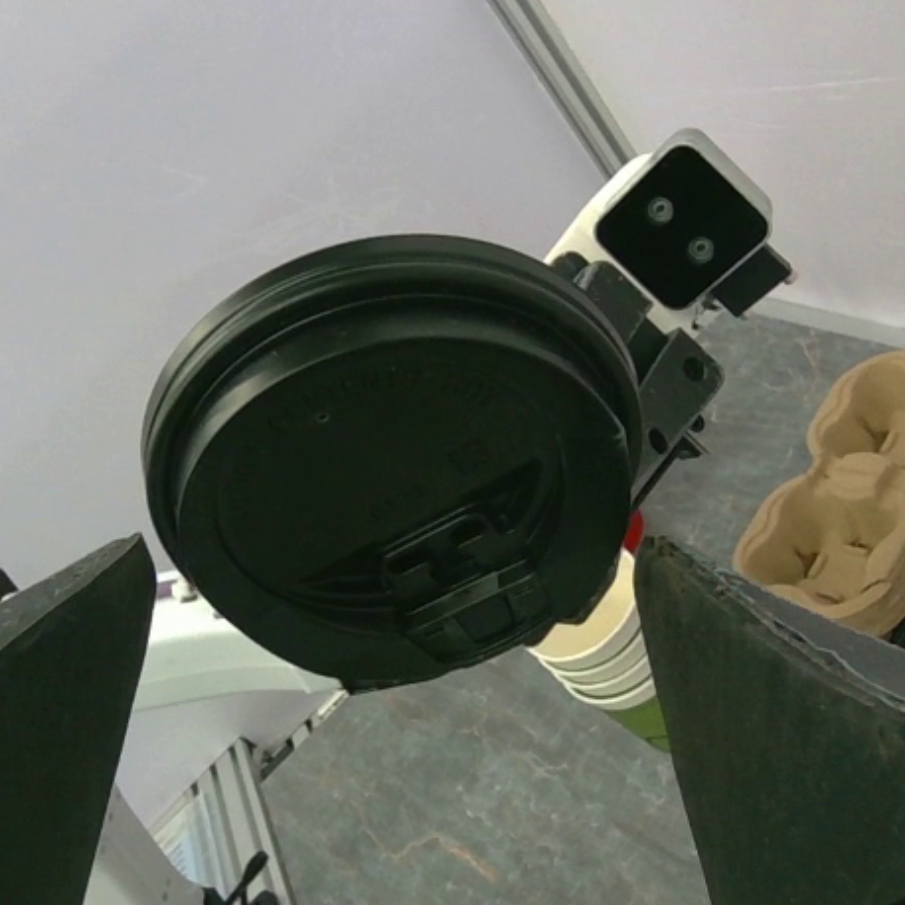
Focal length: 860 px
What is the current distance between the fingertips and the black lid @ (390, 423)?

Looks like 2.6 centimeters.

